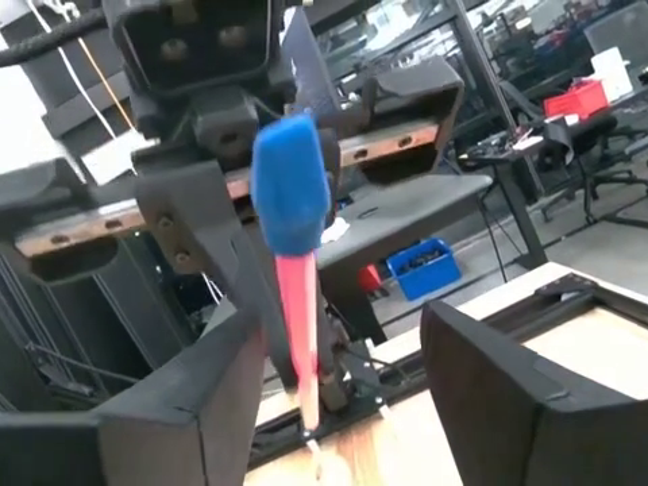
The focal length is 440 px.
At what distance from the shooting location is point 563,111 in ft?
7.164

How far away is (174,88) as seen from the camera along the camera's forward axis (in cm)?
15.9

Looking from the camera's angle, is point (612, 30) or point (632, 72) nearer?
point (632, 72)

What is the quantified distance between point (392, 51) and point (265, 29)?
388.1 centimetres

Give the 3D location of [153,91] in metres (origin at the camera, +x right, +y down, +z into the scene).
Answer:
(-0.063, -0.056, 0.157)

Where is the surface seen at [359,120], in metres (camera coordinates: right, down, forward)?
(0.014, -0.049, 0.175)

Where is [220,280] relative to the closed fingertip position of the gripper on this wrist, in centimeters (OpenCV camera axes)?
(-4.0, -0.5, 4.0)

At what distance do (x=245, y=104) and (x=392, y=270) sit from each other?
10.117 ft

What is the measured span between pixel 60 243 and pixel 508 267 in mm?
3022

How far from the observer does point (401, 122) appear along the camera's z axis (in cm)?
18.2

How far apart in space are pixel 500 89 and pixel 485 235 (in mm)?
1090

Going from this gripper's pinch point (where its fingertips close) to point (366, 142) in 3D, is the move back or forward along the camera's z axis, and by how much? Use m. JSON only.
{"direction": "forward", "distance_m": 0.068}

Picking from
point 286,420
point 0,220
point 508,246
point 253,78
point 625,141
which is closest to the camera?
point 0,220

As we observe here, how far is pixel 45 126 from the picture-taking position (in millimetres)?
3208

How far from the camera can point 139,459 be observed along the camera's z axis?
0.040 m

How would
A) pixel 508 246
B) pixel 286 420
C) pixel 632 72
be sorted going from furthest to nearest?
pixel 508 246, pixel 632 72, pixel 286 420

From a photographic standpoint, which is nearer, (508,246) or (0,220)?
(0,220)

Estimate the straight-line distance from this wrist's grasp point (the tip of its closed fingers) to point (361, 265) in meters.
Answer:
0.785

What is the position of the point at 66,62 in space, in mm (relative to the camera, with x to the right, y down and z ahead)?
(-1905, -1334, 3097)

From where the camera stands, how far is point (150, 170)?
15.2 cm

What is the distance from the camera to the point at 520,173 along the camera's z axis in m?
3.297

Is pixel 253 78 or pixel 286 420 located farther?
pixel 286 420

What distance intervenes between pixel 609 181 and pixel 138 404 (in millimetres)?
3757

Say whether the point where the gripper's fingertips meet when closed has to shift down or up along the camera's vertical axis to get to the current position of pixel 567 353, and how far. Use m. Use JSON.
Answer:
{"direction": "down", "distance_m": 0.110}

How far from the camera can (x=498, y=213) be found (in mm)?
3388

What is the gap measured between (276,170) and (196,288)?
11.435 feet

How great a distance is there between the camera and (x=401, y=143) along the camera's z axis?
186 millimetres
